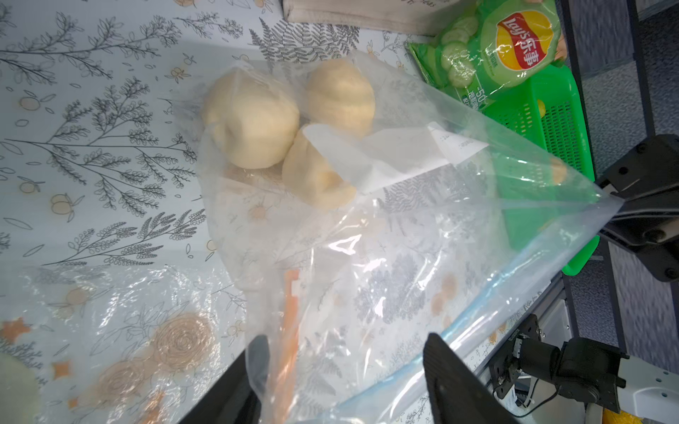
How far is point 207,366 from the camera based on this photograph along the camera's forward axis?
0.207 meters

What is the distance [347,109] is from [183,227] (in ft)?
0.565

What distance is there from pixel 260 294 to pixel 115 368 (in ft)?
0.359

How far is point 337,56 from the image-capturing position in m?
0.307

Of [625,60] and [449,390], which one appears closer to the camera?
[449,390]

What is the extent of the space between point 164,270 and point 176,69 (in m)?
0.165

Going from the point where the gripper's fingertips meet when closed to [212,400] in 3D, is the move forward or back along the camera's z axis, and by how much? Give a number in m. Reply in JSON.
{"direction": "back", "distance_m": 0.031}

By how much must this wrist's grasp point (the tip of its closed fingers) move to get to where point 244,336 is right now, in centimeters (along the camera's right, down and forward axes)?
(-9.3, 6.0, 12.9)

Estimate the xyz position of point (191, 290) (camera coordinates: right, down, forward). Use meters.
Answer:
(-0.131, 0.065, 0.206)

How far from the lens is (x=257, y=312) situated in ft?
0.737

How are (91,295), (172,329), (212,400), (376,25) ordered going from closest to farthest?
1. (212,400)
2. (91,295)
3. (172,329)
4. (376,25)

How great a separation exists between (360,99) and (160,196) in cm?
18.8

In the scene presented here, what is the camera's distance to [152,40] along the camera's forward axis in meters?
0.204

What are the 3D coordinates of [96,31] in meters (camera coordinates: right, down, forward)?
(-0.192, -0.131, 0.186)

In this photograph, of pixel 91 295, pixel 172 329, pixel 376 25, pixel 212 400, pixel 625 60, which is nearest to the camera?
pixel 212 400

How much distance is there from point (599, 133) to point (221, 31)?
77.6 centimetres

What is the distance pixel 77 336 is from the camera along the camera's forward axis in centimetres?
16.8

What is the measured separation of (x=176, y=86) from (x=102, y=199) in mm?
106

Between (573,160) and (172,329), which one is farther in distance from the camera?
(573,160)

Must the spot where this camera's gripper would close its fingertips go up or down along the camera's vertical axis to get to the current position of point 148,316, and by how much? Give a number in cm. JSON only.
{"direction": "down", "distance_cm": 2.8}

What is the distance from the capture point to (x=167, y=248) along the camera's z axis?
199mm

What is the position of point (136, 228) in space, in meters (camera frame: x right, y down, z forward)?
(-0.165, 0.013, 0.189)

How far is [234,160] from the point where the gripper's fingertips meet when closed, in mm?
151

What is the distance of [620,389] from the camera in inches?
13.82

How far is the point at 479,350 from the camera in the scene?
16.62 inches

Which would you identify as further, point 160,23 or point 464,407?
point 160,23

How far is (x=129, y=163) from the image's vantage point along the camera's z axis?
190mm
